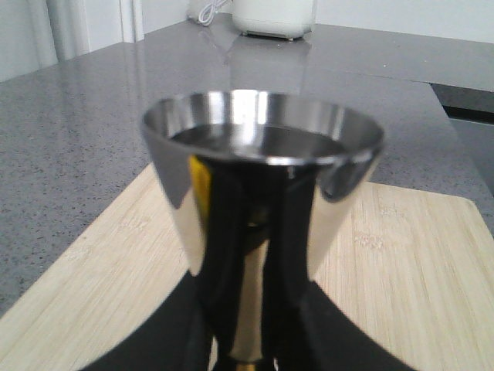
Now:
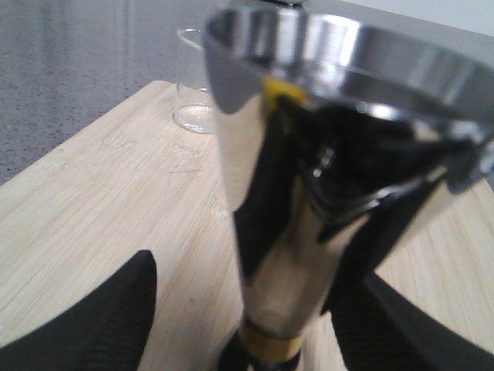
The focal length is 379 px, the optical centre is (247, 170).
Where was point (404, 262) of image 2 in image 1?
[400, 322]
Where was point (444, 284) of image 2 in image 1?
[439, 342]
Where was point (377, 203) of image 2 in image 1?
moved
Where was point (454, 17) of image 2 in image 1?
[455, 29]
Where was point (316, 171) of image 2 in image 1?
moved
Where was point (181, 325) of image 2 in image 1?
out of view
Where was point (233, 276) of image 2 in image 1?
hidden
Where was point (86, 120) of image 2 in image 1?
[106, 197]
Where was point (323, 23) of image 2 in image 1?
moved
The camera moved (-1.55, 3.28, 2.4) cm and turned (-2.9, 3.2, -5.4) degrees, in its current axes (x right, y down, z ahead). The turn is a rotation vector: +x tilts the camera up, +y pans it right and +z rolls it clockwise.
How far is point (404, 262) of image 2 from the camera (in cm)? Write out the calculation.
Match in image 1: (400, 322)
Lens distortion: small
With the camera's turn undone = (400, 322) rotated by (2.9, -3.2, 5.4) degrees = (360, 310)
Shift in y = 310 − 262 = 48 px
Pixels from centre = 310 − 170 = 140 px
Depth = (focal length × move down − pixels from centre × move ahead) ÷ shift = (379 × 3.28 − 140 × 2.4) ÷ 48 = (1243.12 − 336) ÷ 48 = 907.12 ÷ 48 = 18.9 cm
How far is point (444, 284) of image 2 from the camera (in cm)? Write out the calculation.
Match in image 1: (439, 342)
Lens distortion: small
With the camera's turn undone = (439, 342) rotated by (2.9, -3.2, 5.4) degrees = (394, 331)
Shift in x = 394 − 444 = -50 px
Pixels from centre = 394 − 247 = 147 px
Depth = (focal length × move right − pixels from centre × move ahead) ÷ shift = (379 × (-1.55) − 147 × 2.4) ÷ (-50) = (-587.45 − 352.8) ÷ (-50) = -940.25 ÷ (-50) = 18.8 cm
